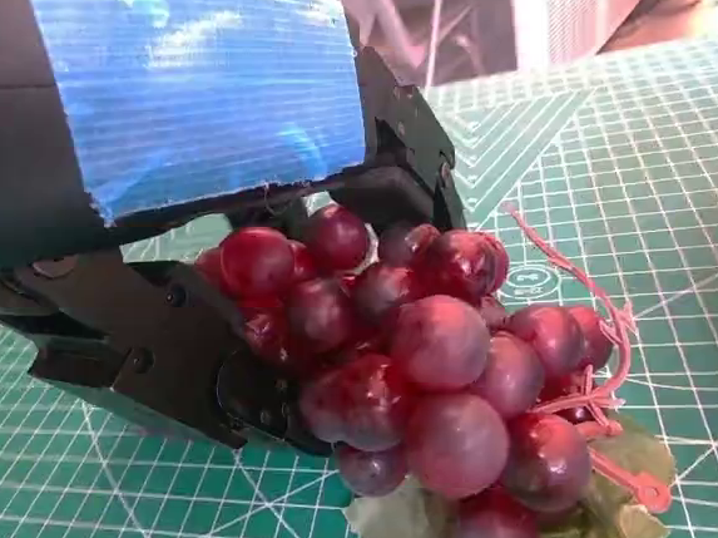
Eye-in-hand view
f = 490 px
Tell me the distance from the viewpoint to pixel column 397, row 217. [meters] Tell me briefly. Pixel column 397, row 217 has a depth from the camera of 0.13 m.
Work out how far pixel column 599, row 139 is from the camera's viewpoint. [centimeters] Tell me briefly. The depth of pixel column 599, row 139 is 25 cm.
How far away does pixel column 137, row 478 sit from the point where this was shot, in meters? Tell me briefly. Pixel column 137, row 478 has a depth from the camera of 0.17 m.
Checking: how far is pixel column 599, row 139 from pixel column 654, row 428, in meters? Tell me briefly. The straight-line distance between pixel column 599, row 139 and pixel column 654, row 428 is 0.16 m.
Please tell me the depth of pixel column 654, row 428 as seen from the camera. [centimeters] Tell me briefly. From the viewpoint of this photo, pixel column 654, row 428 is 13 cm away.
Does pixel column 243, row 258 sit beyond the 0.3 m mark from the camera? no
